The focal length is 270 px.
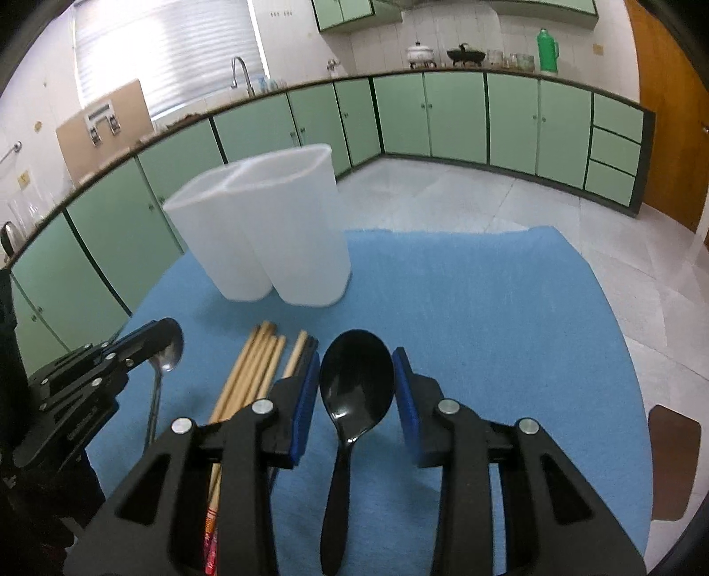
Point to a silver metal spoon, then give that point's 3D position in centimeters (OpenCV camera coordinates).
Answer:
[166, 355], at (-12.8, 4.4, 14.8)

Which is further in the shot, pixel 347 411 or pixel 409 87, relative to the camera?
pixel 409 87

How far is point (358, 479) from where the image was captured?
130mm

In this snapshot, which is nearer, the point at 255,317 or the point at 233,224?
the point at 233,224

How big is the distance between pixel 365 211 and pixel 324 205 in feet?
4.391

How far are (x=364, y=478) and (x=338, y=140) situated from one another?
1.997 m

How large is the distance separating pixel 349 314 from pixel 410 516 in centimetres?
16.1

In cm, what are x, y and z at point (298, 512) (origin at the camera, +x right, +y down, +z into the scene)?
(-3.3, 13.0, 11.7)

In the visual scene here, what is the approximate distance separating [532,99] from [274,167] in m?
1.819

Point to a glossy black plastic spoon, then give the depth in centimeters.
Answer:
[355,390], 10.5 centimeters

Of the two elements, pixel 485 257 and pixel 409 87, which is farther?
pixel 409 87

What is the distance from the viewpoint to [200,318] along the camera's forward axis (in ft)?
0.848

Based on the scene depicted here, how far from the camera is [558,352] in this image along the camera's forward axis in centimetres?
15.9

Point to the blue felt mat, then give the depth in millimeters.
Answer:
(510, 332), 183 millimeters

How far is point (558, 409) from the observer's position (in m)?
0.129

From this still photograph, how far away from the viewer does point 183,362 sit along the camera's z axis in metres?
0.216

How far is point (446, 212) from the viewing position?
1.310 meters

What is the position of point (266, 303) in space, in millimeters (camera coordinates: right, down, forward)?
(-88, 13, 255)

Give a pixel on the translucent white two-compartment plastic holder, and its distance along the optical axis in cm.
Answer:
(266, 231), 18.2 cm

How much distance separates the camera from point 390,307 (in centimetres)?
22.6

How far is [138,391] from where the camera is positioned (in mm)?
195
